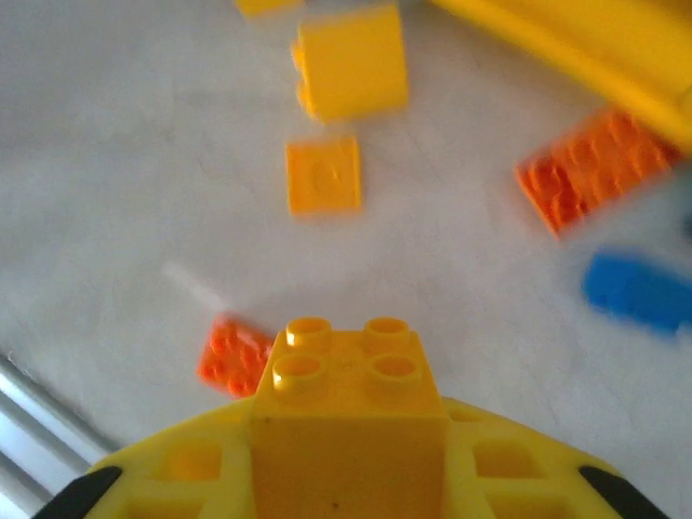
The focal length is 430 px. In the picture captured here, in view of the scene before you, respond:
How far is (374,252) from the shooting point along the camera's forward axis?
186 millimetres

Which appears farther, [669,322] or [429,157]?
[429,157]

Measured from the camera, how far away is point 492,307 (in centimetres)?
18.0

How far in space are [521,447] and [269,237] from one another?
14.5cm

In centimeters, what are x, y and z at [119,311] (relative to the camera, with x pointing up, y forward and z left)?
(-2.5, 20.7, 10.8)

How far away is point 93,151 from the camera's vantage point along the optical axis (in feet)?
0.67

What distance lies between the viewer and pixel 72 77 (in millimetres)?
202

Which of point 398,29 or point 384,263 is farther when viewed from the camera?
point 384,263

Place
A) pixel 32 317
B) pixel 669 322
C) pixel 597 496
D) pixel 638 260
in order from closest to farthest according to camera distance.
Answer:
pixel 597 496 → pixel 669 322 → pixel 638 260 → pixel 32 317

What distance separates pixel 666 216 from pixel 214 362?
199 millimetres

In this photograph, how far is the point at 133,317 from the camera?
0.21 meters

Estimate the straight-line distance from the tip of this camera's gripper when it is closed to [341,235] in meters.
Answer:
0.11

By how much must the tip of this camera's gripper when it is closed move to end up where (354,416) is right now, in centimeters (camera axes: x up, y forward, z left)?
(1.1, -2.8, -0.1)

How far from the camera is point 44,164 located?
0.680 feet

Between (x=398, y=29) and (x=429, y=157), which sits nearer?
(x=398, y=29)

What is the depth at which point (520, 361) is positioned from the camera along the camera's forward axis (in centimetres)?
18.0

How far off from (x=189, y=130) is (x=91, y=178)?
56 millimetres

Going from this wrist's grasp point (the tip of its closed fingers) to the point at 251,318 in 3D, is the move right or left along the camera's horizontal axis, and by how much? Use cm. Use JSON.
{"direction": "left", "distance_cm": 4.3}

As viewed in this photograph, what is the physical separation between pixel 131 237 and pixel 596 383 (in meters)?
0.22

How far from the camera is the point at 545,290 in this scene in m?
0.18

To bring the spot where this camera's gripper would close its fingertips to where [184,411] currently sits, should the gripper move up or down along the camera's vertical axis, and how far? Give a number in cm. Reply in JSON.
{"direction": "down", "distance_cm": 3.8}

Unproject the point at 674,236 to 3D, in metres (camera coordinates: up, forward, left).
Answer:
(0.010, 0.167, -0.133)

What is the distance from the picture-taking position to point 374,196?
184 millimetres

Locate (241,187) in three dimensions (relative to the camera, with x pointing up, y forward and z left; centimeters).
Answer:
(3.3, 19.3, 4.5)

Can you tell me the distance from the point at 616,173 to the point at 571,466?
0.13 meters

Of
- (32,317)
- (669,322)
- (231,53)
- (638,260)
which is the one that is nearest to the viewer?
(669,322)

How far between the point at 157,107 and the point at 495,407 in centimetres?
20.4
